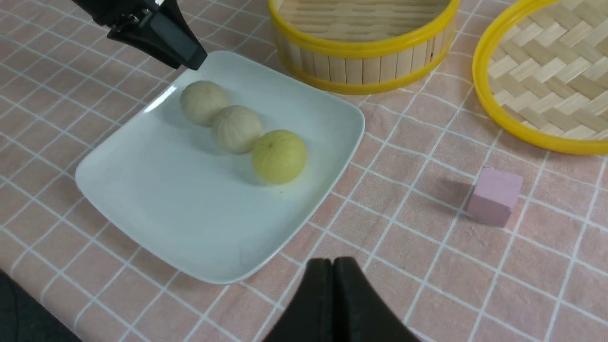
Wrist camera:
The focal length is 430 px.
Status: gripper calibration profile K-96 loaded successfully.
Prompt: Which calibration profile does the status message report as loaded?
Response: Profile K-96.

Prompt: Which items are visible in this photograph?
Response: A white dish holding three round objects, a basket, a woven round item with a yellow rim, a small block and black gripper parts are visible on a checked surface.

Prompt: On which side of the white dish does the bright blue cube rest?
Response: The cube is pink, not blue; it is to the right.

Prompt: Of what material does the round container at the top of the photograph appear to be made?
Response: It appears to be made of bamboo or a similar plant material.

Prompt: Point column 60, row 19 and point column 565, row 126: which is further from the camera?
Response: point column 60, row 19

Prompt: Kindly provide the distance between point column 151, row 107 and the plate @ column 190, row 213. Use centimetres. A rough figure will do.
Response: 16

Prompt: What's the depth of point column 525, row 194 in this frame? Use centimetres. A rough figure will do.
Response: 40

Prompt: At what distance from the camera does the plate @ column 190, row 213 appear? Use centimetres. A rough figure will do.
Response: 42

